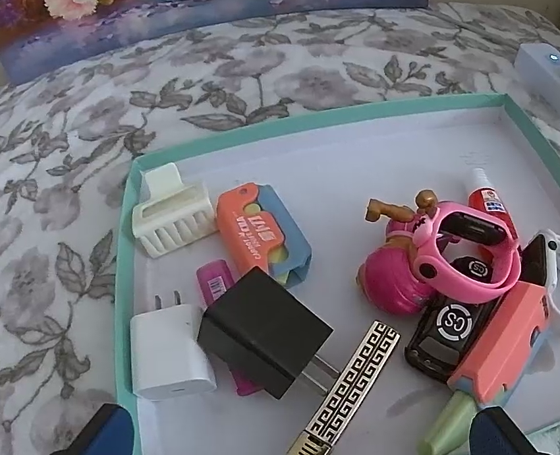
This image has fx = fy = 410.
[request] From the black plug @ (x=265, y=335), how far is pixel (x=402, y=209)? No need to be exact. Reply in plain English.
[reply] Straight line: 105 mm.
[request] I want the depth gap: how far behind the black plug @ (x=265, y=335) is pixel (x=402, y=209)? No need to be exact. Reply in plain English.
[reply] 43 mm more distance.
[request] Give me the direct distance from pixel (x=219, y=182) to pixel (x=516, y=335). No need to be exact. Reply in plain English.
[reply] It's about 216 mm.
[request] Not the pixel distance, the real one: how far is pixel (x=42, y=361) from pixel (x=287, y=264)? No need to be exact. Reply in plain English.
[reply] About 178 mm, straight-line.
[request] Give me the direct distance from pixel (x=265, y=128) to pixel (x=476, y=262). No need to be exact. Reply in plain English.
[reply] I'd say 166 mm.
